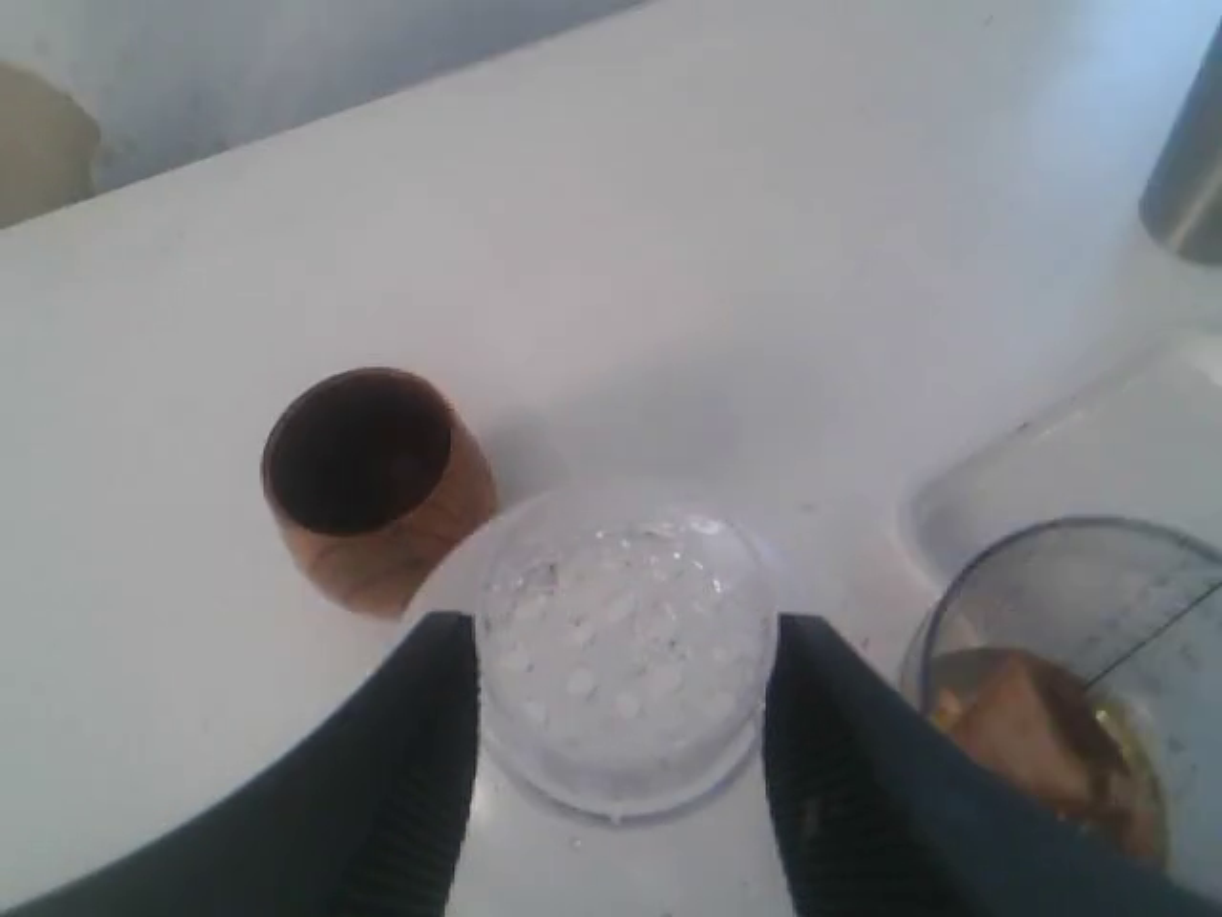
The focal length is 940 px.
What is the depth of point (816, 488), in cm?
38.3
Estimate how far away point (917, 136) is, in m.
0.490
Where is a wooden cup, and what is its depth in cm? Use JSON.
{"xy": [375, 472], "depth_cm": 34.8}
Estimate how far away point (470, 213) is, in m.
0.486
